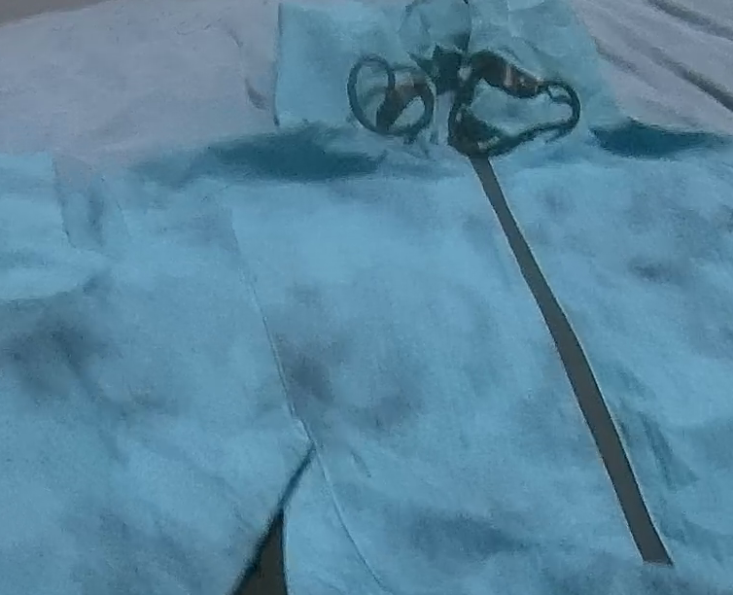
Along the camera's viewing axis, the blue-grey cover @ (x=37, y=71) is 794 millimetres out.
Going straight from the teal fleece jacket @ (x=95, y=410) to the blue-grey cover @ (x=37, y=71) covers 699 millimetres.
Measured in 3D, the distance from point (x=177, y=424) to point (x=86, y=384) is 40 millimetres.
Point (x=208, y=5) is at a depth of 959 millimetres.
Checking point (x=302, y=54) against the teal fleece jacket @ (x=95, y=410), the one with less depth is the teal fleece jacket @ (x=95, y=410).
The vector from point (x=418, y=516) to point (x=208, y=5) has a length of 883 millimetres.
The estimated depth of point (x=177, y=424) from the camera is 275 millimetres.
